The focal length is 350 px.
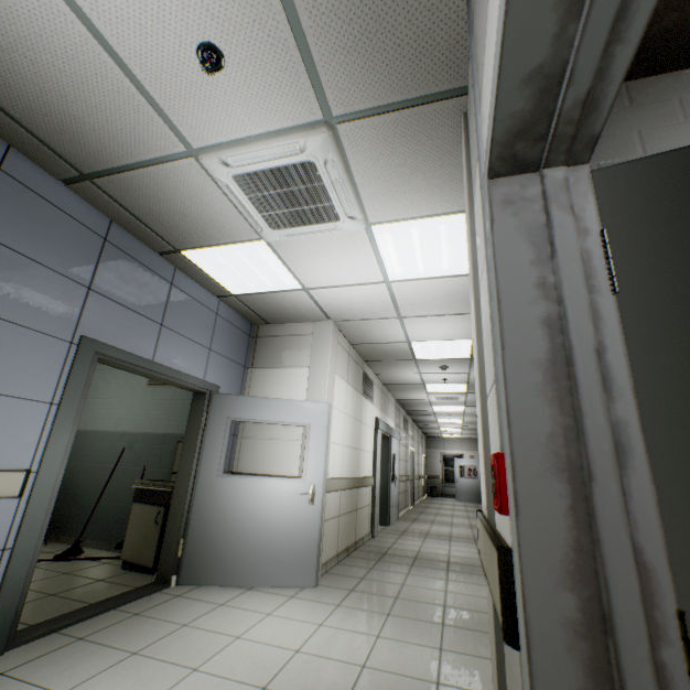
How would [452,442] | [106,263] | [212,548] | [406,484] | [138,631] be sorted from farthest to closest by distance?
[452,442] > [406,484] > [212,548] > [106,263] > [138,631]

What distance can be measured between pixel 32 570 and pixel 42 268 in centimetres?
218

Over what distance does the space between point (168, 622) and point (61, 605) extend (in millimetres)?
1042

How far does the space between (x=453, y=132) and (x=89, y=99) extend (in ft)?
7.25

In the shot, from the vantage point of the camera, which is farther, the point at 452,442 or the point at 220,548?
the point at 452,442

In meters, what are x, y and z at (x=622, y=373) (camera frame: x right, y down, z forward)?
(0.59, 0.06, 0.75)

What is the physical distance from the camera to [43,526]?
8.49ft

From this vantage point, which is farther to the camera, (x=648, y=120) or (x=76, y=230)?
(x=76, y=230)

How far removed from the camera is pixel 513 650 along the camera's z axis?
1004 mm

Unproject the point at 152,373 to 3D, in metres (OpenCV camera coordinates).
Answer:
(-1.95, 0.29, 3.58)

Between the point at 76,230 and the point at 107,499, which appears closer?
the point at 76,230

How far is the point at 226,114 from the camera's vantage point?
7.08 ft

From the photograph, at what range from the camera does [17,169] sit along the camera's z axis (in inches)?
99.3

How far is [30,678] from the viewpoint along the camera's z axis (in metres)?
2.09

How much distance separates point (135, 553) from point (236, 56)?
4.90 meters

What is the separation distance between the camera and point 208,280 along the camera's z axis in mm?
4195

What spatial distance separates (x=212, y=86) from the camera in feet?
6.58

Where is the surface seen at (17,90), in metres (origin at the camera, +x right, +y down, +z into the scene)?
(-1.95, -1.51, 2.10)

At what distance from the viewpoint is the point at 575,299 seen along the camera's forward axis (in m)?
0.80

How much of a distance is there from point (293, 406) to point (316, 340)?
3.60 ft

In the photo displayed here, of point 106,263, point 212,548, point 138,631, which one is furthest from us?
point 212,548

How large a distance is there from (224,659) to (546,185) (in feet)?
10.7

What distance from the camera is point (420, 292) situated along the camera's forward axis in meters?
4.15
